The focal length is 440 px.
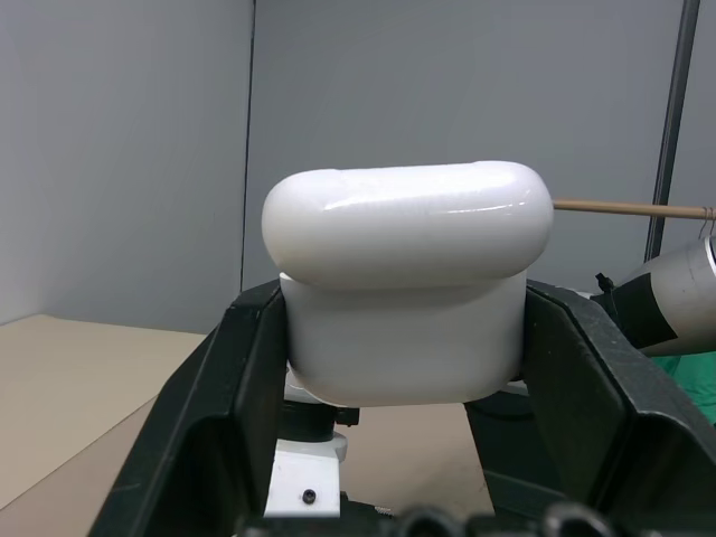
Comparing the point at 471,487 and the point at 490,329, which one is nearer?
the point at 490,329

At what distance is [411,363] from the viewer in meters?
0.09

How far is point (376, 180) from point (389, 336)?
31mm

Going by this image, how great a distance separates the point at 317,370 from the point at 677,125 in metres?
1.36

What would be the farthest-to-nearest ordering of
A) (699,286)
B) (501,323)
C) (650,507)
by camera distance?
(699,286) > (501,323) > (650,507)

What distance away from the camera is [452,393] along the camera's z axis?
0.296 feet

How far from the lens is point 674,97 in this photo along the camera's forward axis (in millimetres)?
1095

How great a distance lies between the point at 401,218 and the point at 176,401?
1.75 inches

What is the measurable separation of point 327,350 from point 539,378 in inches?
1.62

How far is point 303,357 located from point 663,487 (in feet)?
0.21

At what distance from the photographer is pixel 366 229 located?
73 mm

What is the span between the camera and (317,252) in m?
0.07

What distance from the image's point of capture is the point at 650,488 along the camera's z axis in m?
0.06

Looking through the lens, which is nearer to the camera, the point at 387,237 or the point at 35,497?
the point at 387,237

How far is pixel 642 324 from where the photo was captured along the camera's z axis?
10.90 inches

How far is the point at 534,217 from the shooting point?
0.240 feet

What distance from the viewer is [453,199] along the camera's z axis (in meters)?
0.07

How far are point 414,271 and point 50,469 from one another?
0.42 metres

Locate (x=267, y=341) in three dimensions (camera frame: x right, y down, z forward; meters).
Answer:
(-0.016, 0.013, 0.079)

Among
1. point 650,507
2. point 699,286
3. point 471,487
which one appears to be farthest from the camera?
point 471,487

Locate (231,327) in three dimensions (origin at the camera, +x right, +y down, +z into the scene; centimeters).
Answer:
(-2.2, 1.0, 7.7)

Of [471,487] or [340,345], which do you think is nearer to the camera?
[340,345]

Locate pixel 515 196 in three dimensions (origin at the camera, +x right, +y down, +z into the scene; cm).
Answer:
(2.6, -1.2, 7.4)
